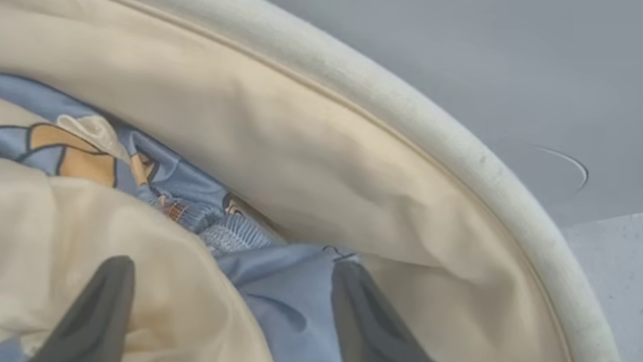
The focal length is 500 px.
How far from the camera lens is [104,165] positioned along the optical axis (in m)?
0.136

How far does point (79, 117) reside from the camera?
138mm

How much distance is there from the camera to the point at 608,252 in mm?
486

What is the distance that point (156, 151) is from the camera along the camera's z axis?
0.152 meters

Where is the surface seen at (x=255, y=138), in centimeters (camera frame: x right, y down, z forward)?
(-1.8, -1.2, 13.8)

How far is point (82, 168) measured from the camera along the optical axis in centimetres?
13.2

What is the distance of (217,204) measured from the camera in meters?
0.161

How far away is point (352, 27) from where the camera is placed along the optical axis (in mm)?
160

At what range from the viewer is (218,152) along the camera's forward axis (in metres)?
0.149

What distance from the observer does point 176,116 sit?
140 mm
